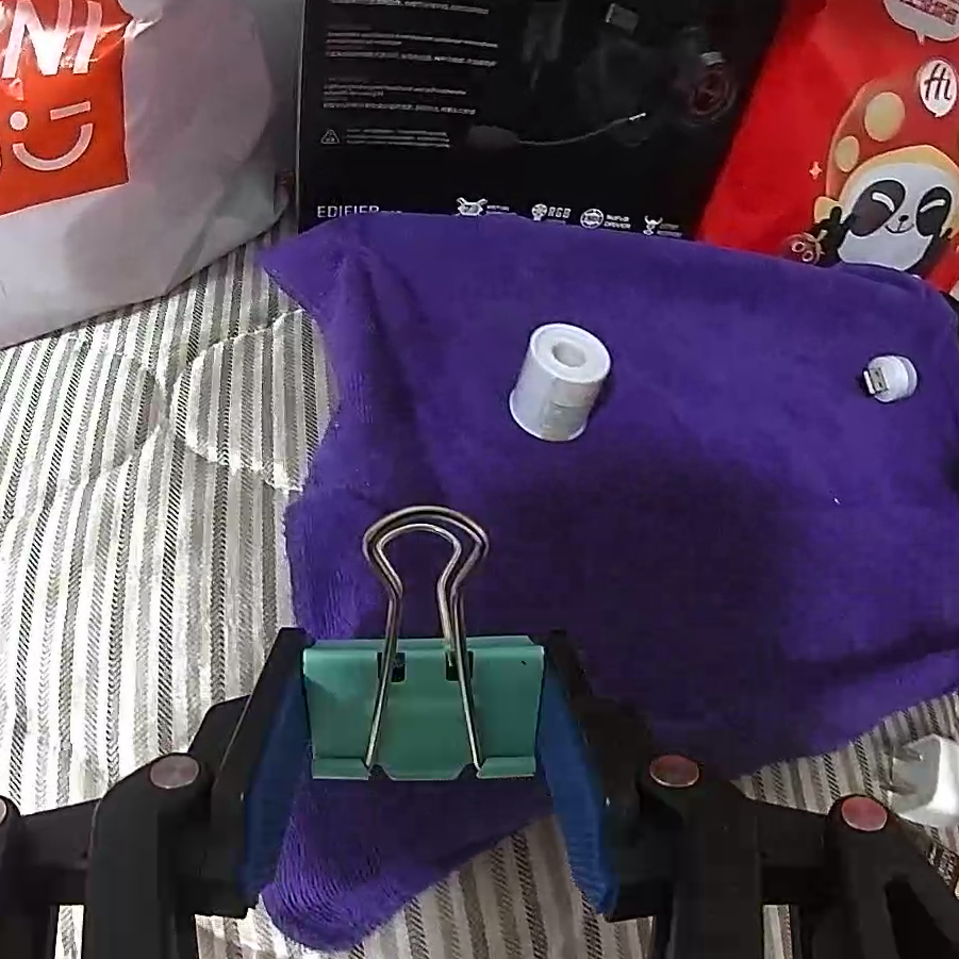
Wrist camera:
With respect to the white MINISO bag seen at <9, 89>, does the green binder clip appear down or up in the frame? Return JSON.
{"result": "down"}
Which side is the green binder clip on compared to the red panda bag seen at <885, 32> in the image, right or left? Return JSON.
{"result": "left"}
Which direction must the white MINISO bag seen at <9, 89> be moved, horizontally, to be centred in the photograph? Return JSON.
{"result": "right"}
